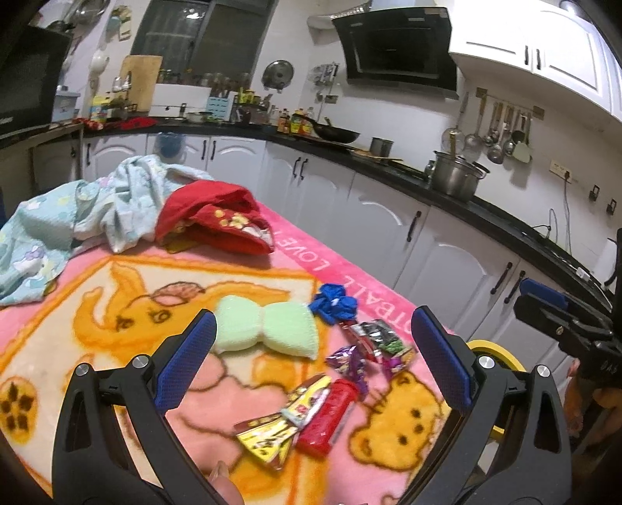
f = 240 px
Question: From the camera's viewpoint, is the green-and-black packet near (381, 336) closer in than the purple wrapper near (350, 363)? Yes or no?
Answer: No.

Question: Say the depth of the yellow wrapper near (279, 427). (in cm)
Answer: 16.7

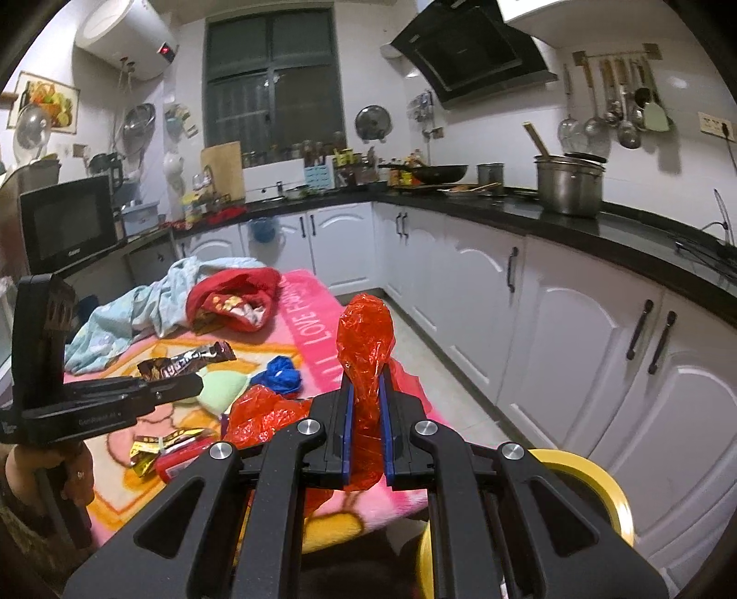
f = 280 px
Question: From the camera's viewpoint, is the point at (564, 310) closer in than the red plastic bag near (363, 341)? Yes or no?
Answer: No.

Question: Say the depth of the point at (352, 248). (in cm)
Answer: 177.8

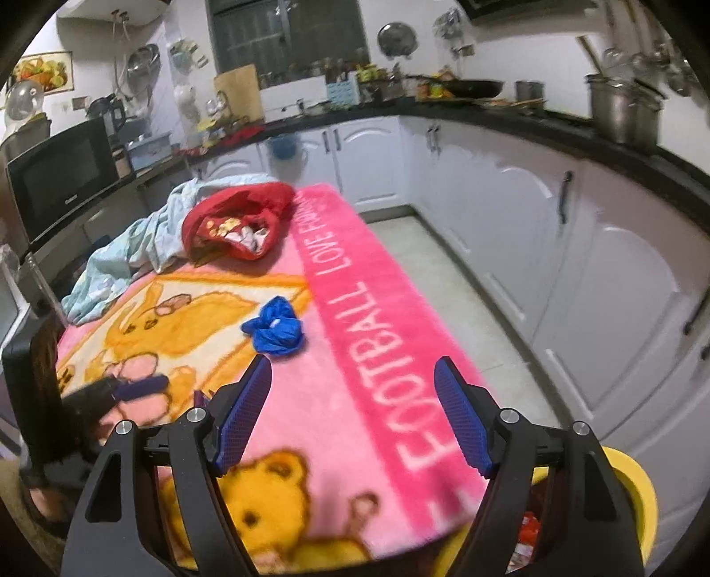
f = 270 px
Question: From the camera's viewpoint, is the point at (311, 420) closer in than the point at (495, 146)? Yes or no?
Answer: Yes.

Question: Say the depth of the point at (265, 72). (in cm)
Answer: 148.3

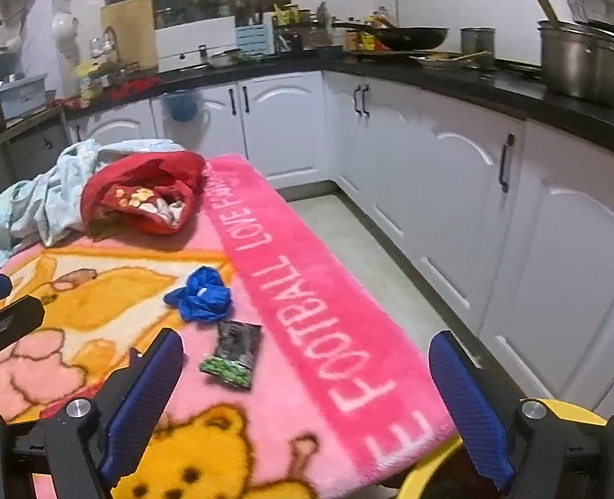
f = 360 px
Question: From the camera's viewpoint, is the point at (253, 268) closer in than the glove near (202, 295)? Yes or no?
Answer: No.

Question: Say the depth of the point at (524, 181). (in cm)
Answer: 61.3

